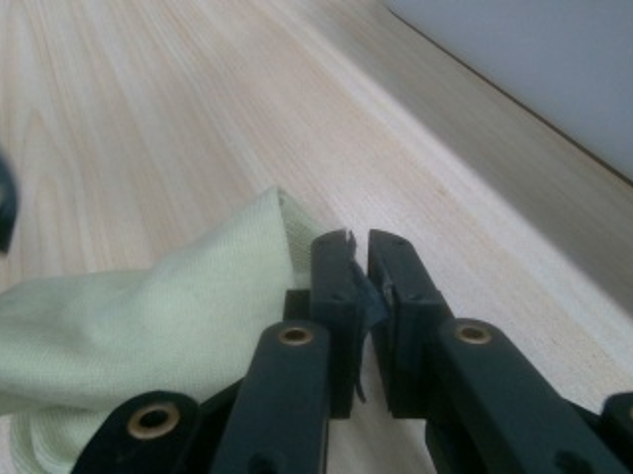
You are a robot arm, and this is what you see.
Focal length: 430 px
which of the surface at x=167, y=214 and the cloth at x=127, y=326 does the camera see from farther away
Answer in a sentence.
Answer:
The surface at x=167, y=214 is the more distant one.
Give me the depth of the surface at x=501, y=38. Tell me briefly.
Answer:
Close to 5.5 in.
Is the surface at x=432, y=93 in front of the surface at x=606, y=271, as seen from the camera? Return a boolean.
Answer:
false
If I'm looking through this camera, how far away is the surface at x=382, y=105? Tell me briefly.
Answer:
Depth: 6.6 in.
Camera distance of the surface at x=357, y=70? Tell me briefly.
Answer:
Approximately 7.1 in.
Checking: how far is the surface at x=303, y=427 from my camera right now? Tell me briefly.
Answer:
Maybe 2.0 in.
